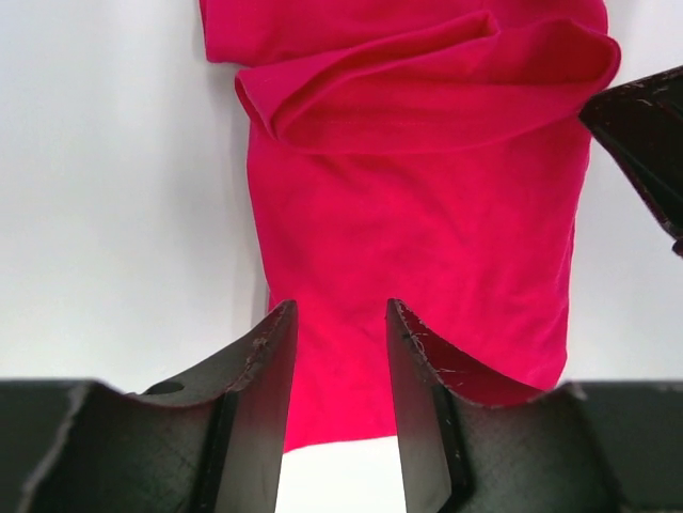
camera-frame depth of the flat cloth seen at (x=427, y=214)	22 centimetres
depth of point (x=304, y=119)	19 centimetres
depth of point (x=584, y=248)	27 centimetres
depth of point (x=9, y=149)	19 centimetres
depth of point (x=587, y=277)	28 centimetres
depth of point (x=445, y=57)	20 centimetres
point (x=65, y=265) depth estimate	21 centimetres
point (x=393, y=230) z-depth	22 centimetres
